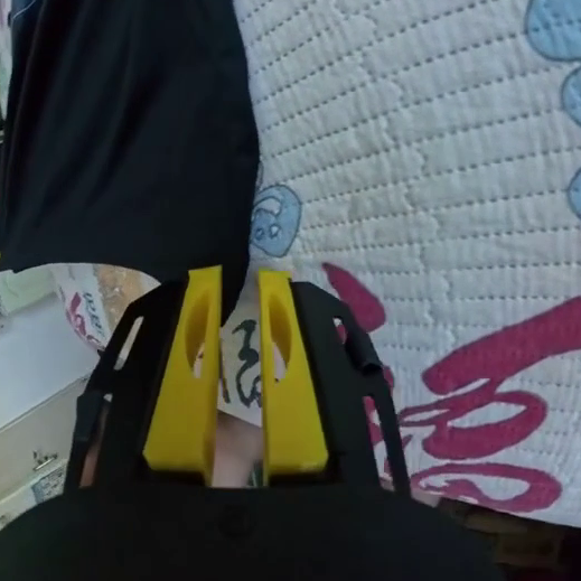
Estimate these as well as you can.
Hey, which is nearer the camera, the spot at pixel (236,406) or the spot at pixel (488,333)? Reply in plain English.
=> The spot at pixel (488,333).
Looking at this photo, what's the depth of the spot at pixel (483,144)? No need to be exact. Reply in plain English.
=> I'd say 89 millimeters.
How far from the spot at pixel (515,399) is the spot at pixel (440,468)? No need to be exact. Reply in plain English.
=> They're about 68 millimeters apart.
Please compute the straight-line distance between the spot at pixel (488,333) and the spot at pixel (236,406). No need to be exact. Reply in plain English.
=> Close to 205 millimeters.
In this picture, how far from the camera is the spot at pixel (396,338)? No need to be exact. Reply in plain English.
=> Close to 145 millimeters.
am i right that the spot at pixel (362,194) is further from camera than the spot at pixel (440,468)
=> no
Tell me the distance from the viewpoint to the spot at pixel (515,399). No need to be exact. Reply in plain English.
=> About 119 millimeters from the camera.
